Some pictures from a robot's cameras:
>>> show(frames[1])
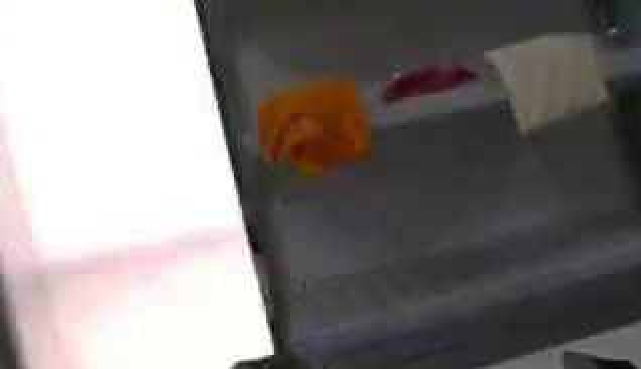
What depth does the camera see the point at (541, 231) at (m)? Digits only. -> 1.52
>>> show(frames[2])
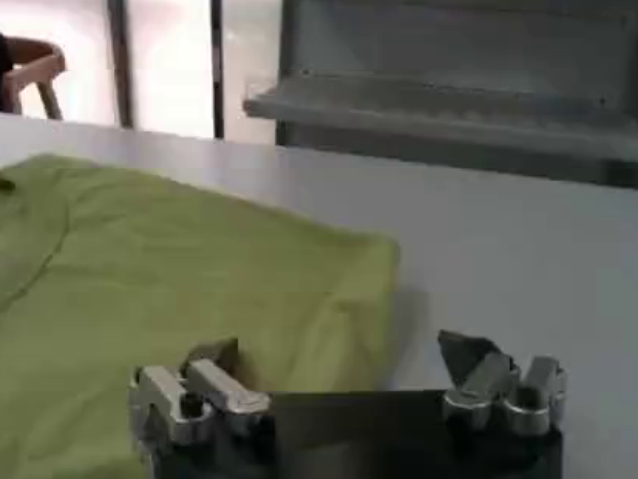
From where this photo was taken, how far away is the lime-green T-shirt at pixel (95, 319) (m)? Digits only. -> 0.27
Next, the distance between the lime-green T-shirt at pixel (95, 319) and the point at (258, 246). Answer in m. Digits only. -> 0.10
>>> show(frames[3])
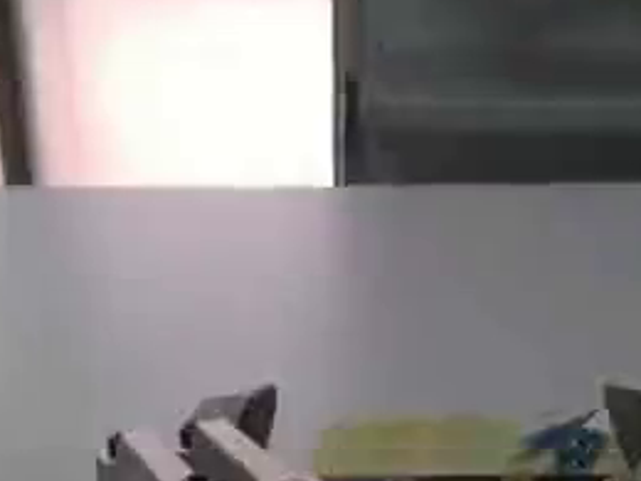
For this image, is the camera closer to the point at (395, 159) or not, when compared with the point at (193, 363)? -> no
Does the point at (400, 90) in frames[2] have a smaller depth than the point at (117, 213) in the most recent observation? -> no
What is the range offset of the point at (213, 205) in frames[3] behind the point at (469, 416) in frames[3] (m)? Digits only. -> 0.24
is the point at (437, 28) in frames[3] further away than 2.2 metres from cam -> no
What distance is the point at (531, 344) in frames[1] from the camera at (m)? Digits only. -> 1.55
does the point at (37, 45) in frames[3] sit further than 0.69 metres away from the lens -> yes
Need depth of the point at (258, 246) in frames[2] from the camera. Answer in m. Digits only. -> 0.31
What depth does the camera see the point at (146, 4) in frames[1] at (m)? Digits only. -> 1.70
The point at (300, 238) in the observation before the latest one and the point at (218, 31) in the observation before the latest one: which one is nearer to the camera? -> point at (300, 238) in the observation before the latest one
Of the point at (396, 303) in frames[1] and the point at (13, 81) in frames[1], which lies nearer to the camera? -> point at (396, 303) in frames[1]
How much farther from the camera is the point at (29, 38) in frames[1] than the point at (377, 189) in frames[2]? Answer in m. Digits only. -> 1.22
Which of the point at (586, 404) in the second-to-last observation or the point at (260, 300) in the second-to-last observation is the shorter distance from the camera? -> point at (586, 404) in the second-to-last observation
